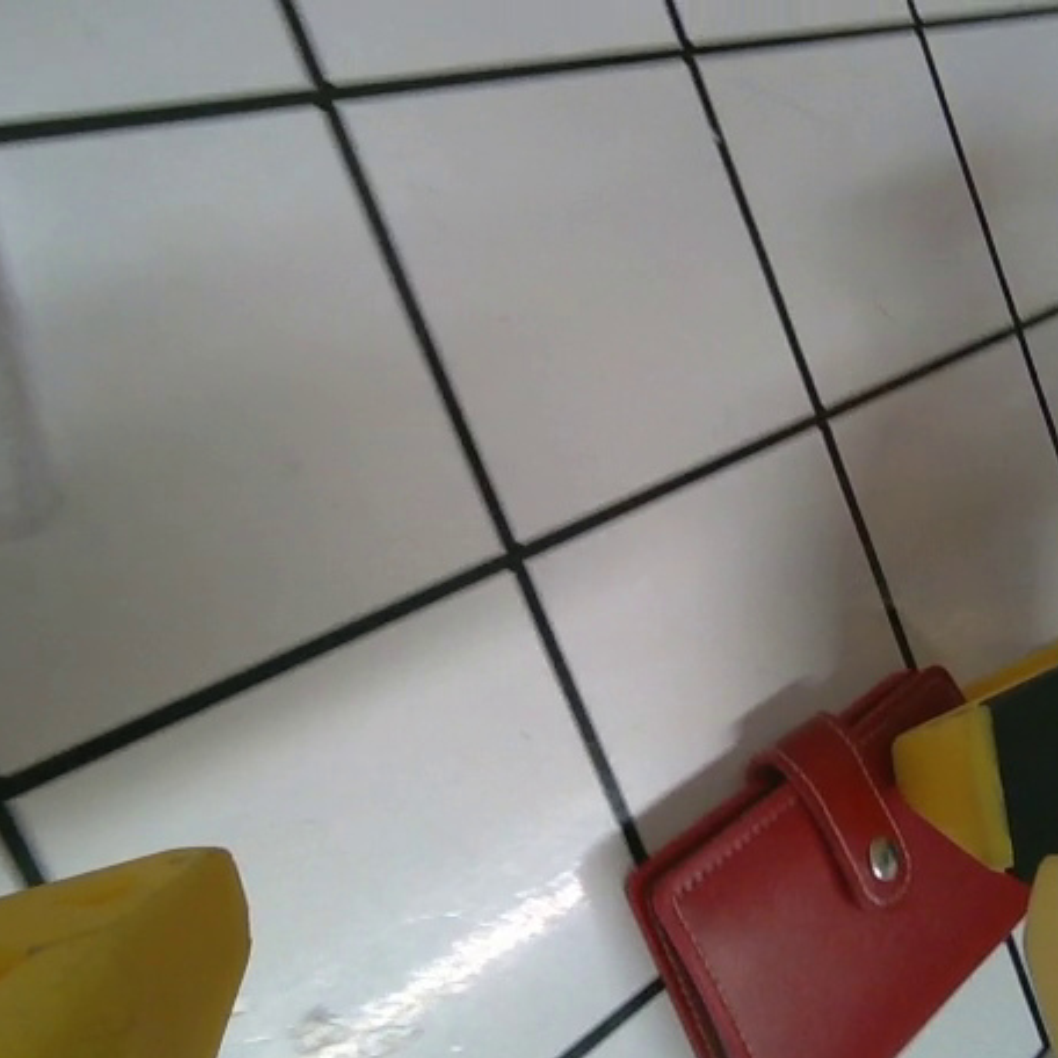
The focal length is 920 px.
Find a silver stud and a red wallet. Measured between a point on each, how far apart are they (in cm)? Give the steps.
Silver stud: at (885, 857), depth ≈ 20.9 cm
Red wallet: at (810, 922), depth ≈ 20.1 cm
Gap across the image ≈ 2.2 cm
Depth gap = 20.9 - 20.1 = 0.8 cm
Distance = sqrt(gap across the image^2 + depth gap^2) = sqrt(2.2^2 + 0.8^2) = 2.3 cm
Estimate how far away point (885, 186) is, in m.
0.270
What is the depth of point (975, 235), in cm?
29.2
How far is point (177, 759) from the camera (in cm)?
15.7
